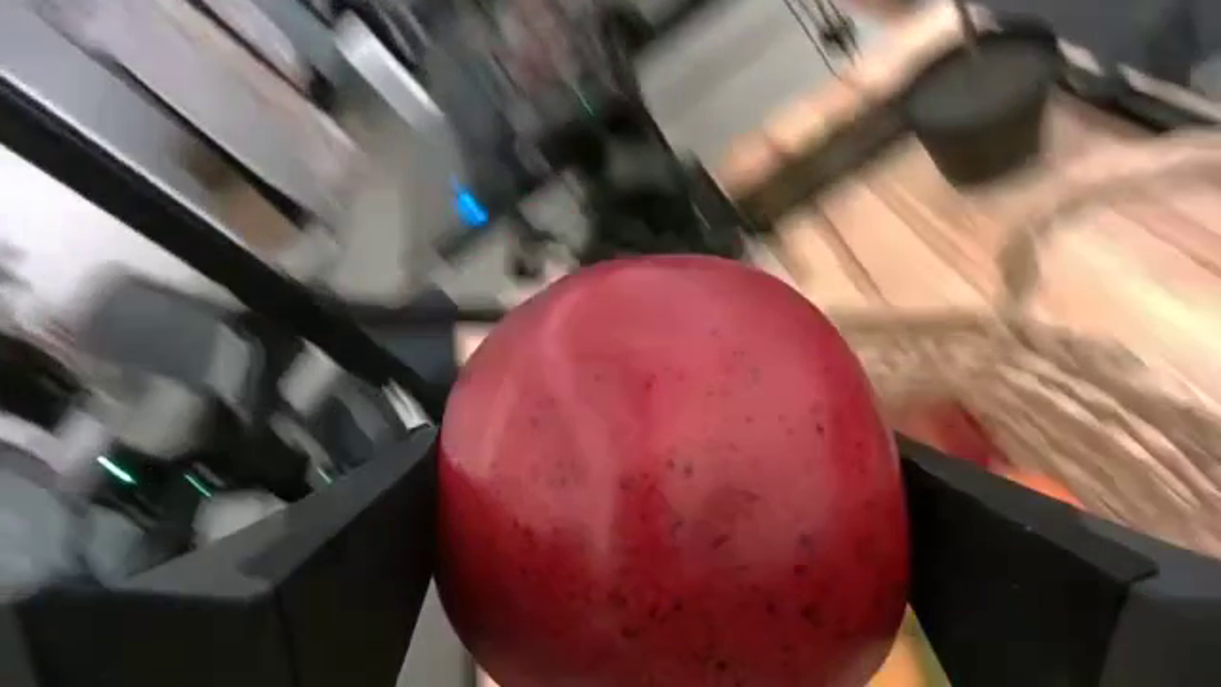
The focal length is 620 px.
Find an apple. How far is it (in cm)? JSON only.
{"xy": [672, 472], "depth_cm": 7.4}
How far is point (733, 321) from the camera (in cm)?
8.4
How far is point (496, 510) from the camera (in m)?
0.080
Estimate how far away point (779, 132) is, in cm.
77.9
